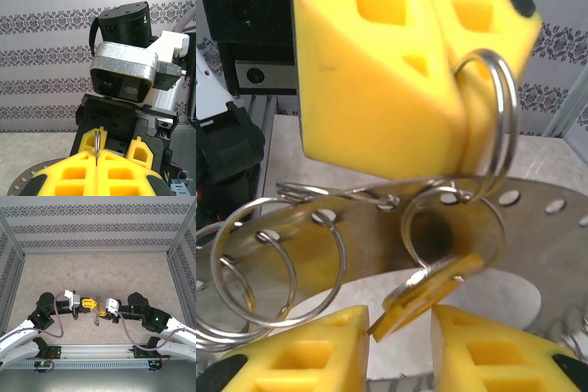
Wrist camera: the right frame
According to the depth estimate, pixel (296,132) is 611 mm from the camera.
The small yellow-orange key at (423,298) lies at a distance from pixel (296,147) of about 536 mm.
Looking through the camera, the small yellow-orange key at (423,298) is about 89 mm away.
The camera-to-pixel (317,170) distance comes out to 549 mm.
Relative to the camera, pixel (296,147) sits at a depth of 581 mm.
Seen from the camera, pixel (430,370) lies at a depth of 353 mm.
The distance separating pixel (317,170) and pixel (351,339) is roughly 499 mm.
